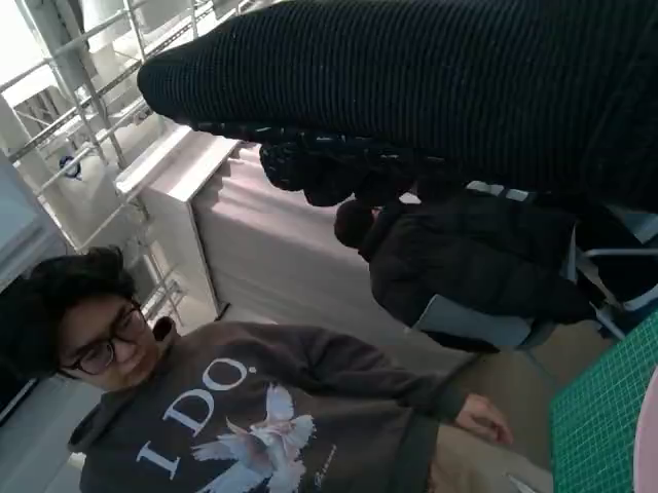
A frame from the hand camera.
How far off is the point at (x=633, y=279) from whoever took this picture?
5.0 ft
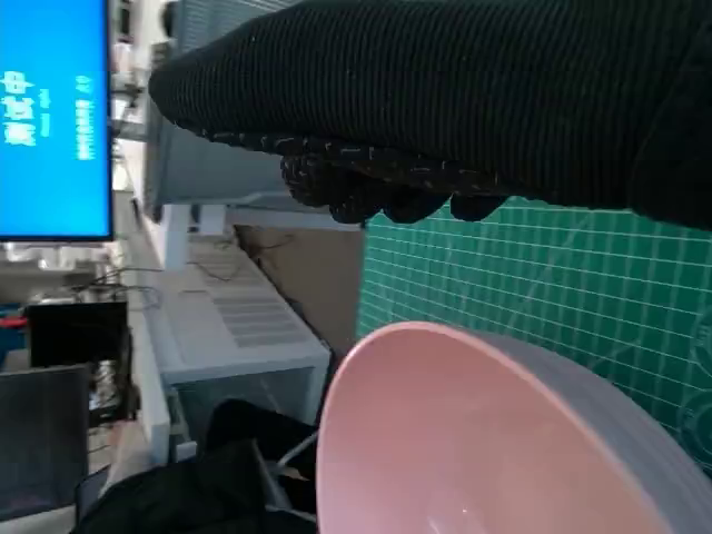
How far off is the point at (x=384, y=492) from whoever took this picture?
0.7 ft
